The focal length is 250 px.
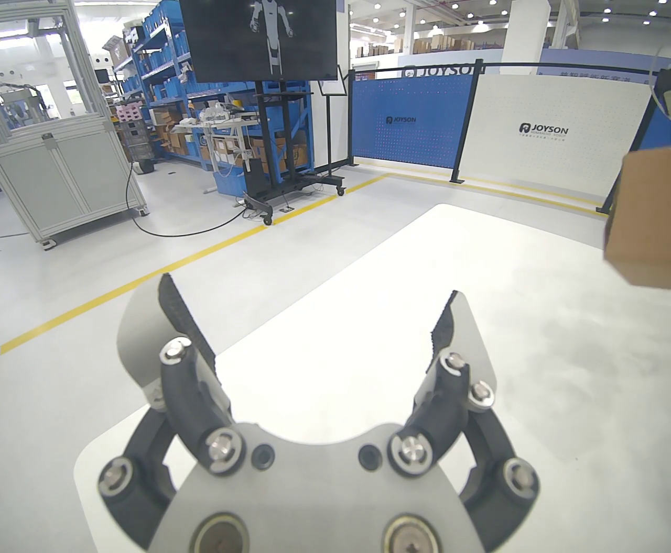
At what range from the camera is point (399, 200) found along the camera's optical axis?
8.178 ft

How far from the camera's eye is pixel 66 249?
6.408 feet

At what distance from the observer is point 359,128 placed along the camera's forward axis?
132.32 inches

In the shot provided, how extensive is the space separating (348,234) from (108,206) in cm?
216.8

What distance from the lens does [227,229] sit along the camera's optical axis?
2.103m

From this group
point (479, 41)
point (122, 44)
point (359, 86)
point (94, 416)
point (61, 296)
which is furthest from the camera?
point (122, 44)

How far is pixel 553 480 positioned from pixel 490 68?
3399 mm

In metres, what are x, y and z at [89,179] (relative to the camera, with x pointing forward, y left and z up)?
(1.992, 1.950, 0.861)

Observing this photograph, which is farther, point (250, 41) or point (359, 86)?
point (359, 86)

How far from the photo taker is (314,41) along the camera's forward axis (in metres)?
1.984

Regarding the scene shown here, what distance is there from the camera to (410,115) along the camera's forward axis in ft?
9.383

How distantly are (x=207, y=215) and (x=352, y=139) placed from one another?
235.6 cm

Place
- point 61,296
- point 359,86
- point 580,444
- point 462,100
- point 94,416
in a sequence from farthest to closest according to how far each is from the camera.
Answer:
point 359,86 → point 462,100 → point 61,296 → point 94,416 → point 580,444

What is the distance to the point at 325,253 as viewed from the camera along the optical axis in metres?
1.718

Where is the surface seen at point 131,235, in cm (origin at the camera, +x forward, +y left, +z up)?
(208.4, 161.0, 38.6)

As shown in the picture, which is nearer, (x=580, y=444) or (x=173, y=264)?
(x=580, y=444)

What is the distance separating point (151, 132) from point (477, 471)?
607.1 cm

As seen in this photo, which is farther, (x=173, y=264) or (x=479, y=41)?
(x=479, y=41)

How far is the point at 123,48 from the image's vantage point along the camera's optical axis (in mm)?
3927

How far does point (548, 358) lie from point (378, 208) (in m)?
2.155

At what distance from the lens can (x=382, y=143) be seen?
3262 mm

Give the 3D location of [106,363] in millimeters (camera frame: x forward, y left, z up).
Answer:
(1049, 935, -360)

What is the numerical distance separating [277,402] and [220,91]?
3.617 meters
